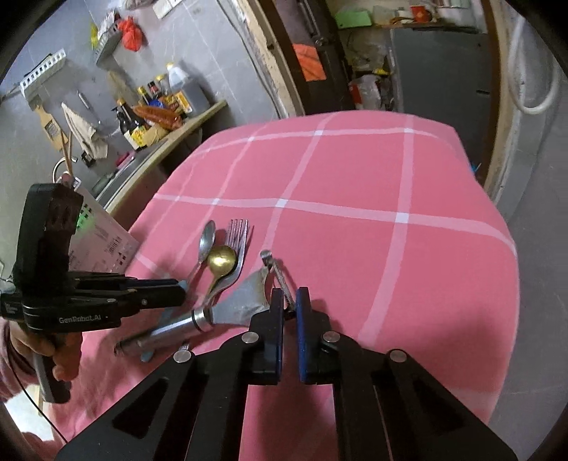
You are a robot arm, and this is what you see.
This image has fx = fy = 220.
[INFO] camera depth of point (x=124, y=194): 45 cm
[INFO] point (x=153, y=248) distance from viewpoint: 25 cm
[INFO] point (x=423, y=289) z-depth: 10 cm
[INFO] Distance (point (x=124, y=194), point (x=153, y=102)): 54 cm
[INFO] point (x=327, y=234) depth: 16 cm
